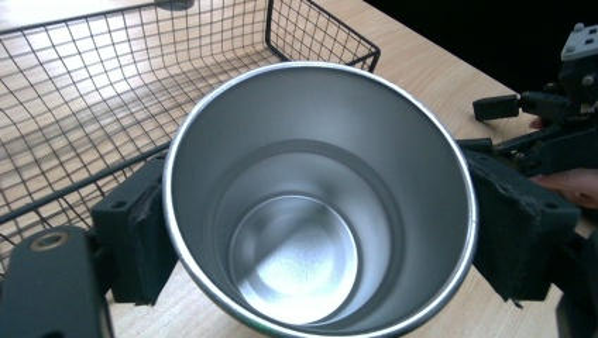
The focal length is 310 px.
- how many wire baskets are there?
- just one
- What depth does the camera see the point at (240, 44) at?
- 36.1 cm
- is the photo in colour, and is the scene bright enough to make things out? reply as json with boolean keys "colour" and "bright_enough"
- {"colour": true, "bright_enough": true}
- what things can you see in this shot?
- there's a metal cup, a black wire basket, a wooden tabletop, black gripper jaws and part of another dark device with a hand by it.
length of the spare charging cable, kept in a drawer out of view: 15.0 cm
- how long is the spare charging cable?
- the spare charging cable is 15.0 cm long.
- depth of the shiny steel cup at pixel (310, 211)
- 12.4 cm
